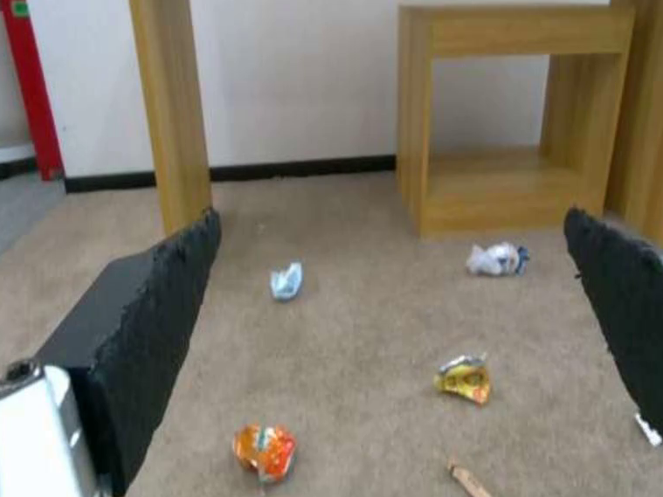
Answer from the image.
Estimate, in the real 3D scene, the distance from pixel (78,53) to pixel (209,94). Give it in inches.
17.3 in
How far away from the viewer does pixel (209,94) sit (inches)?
60.9 in
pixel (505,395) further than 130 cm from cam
No
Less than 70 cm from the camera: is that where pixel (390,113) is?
No
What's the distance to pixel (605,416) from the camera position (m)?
0.691 m
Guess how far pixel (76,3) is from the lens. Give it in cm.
143.1 cm
